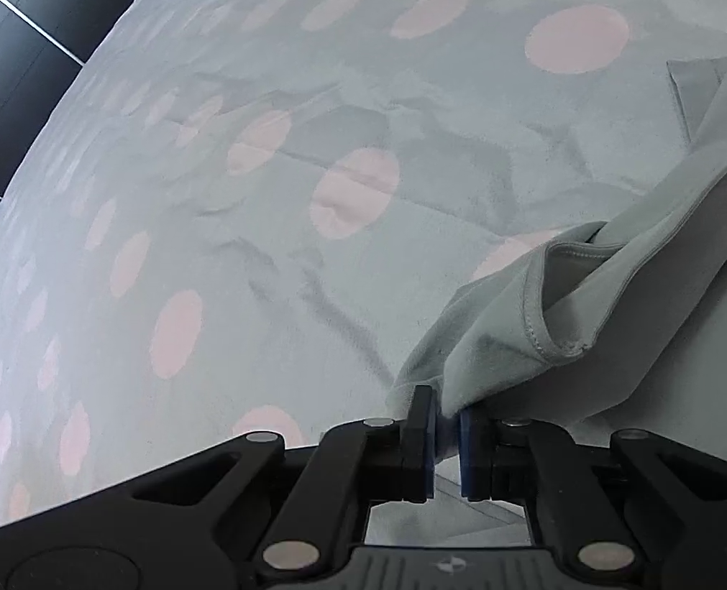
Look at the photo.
**Question:** What's the front-to-back distance from the spot at pixel (531, 243) to the spot at pixel (380, 177), relative to the camera? [centimeters]
**Answer:** 8.5

**Question:** Tell me the distance between the spot at pixel (588, 75) and the spot at pixel (531, 243). [centimeters]
**Answer:** 11.9

**Question:** Could you figure out which of the spot at pixel (178, 59) and the spot at pixel (81, 16) is farther away?
**Answer:** spot at pixel (81, 16)

**Question:** How far apart are the spot at pixel (380, 177) and the spot at pixel (81, 16) in real space, point to point? [centimeters]
**Answer:** 228.3

